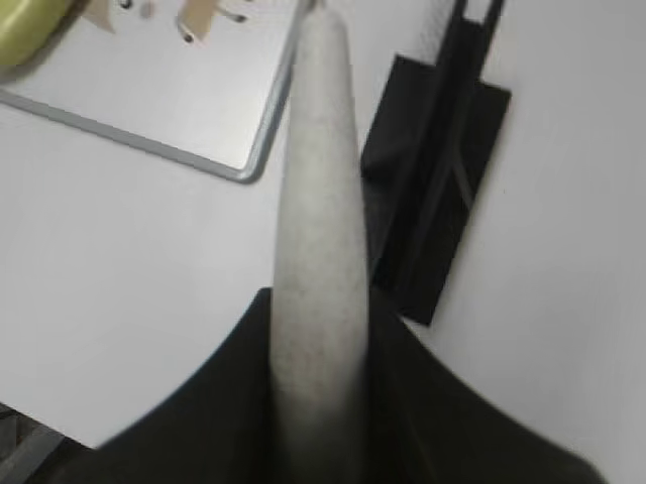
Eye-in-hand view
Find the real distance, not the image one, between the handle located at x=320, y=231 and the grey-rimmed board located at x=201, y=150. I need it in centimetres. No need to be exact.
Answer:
26 cm.
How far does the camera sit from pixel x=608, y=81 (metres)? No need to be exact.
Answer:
0.31 m.
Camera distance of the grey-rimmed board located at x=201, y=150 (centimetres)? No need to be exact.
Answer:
34 cm.
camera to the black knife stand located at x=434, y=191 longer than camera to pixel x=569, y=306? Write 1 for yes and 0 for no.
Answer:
0
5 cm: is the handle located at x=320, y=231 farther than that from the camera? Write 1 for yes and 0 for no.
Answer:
1
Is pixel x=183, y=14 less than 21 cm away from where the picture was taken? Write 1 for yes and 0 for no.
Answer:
0
